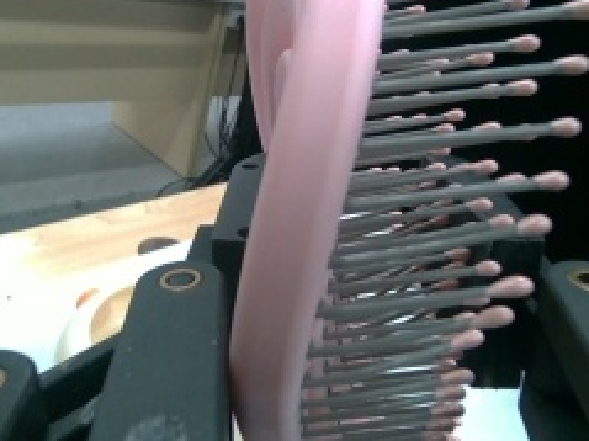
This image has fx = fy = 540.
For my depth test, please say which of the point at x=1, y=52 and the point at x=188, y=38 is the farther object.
the point at x=188, y=38
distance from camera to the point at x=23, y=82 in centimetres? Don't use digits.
one hundred forty-seven centimetres
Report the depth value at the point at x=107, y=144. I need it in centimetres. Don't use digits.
two hundred eight centimetres
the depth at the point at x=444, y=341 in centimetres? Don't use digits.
eight centimetres
